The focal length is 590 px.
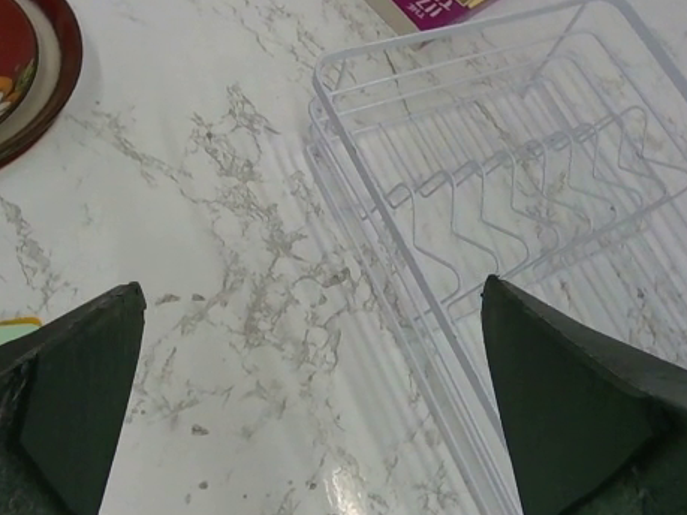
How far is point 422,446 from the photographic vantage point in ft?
1.404

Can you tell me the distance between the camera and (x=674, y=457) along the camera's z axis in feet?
0.237

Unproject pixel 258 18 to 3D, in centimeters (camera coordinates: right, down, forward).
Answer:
(-7.8, -21.8, 51.9)

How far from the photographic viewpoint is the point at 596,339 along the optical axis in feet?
0.353

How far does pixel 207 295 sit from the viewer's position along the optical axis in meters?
0.419

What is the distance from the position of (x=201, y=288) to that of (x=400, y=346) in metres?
0.154

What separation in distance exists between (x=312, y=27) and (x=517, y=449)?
19.04 inches

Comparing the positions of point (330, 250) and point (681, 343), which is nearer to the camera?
point (330, 250)

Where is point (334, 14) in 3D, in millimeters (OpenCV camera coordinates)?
(-9, -233, 547)

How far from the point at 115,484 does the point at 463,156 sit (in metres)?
0.380

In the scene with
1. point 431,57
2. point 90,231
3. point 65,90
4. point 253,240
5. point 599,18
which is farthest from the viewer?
point 599,18

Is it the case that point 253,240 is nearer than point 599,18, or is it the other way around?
point 253,240

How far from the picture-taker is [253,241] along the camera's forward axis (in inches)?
17.47

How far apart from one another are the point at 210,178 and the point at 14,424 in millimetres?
379

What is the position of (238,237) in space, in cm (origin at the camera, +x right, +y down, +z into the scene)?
(-8.0, -1.6, 44.1)

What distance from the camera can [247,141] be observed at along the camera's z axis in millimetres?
472

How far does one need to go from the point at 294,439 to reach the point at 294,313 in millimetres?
88

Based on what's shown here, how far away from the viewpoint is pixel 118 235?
1.362ft

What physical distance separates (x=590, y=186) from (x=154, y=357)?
42.2cm

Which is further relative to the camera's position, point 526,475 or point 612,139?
point 612,139

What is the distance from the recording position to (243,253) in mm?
438

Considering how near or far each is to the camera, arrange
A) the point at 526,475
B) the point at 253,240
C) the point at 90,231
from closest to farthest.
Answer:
the point at 526,475, the point at 90,231, the point at 253,240

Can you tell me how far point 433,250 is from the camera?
487mm
